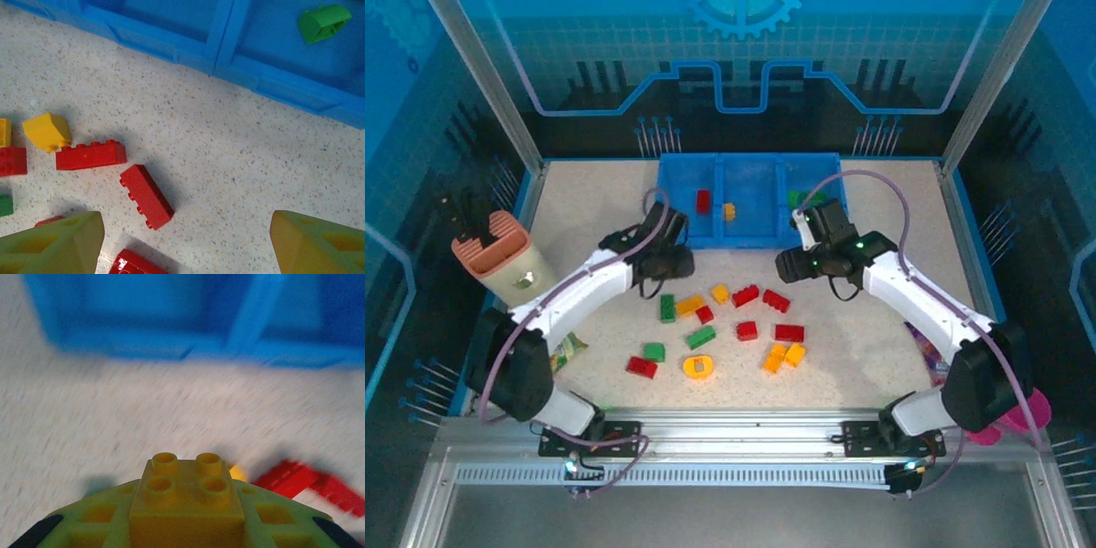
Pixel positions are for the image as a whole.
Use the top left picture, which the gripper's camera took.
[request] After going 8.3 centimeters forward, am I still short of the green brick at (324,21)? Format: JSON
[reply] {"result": true}
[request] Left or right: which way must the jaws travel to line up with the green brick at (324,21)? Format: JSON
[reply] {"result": "right"}
